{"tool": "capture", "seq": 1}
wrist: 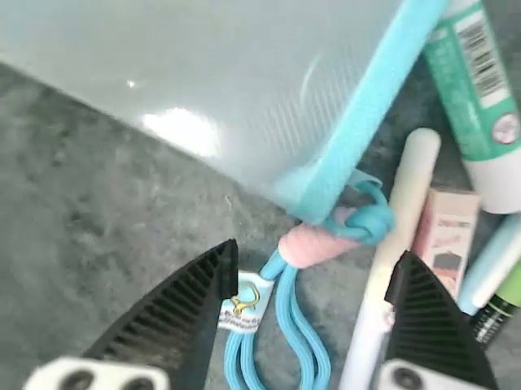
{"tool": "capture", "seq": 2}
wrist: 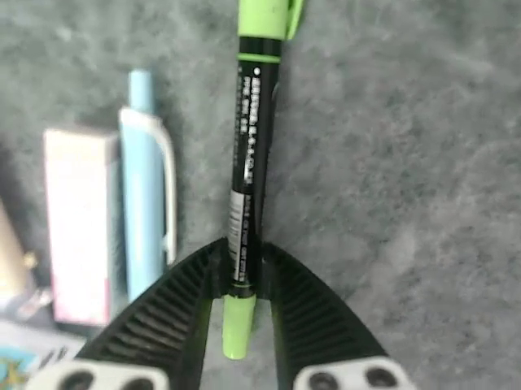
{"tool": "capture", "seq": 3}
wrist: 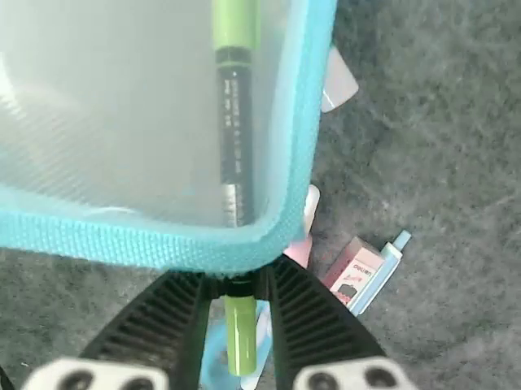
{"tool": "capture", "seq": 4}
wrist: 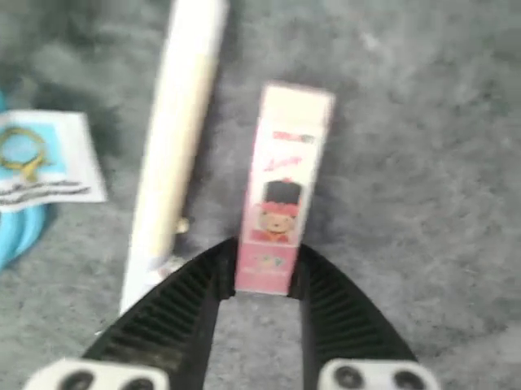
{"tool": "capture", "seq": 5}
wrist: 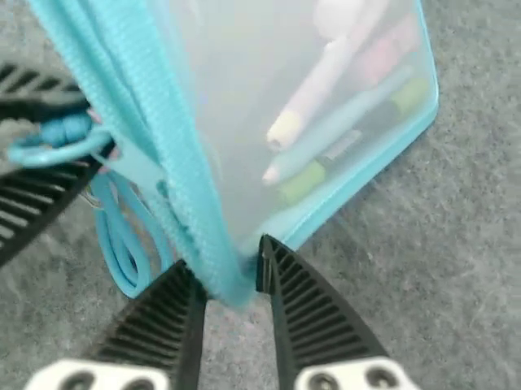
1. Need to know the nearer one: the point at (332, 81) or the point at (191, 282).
point at (191, 282)
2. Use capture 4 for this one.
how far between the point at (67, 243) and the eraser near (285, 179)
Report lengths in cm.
7.5
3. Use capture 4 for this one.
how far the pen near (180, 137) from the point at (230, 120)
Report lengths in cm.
1.6
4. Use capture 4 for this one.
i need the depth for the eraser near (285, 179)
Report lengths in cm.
9.2
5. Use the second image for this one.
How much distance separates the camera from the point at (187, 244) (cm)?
11.9
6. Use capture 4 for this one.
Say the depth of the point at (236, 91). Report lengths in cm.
9.8
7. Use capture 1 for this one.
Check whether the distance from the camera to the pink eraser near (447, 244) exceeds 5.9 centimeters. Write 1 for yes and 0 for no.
1
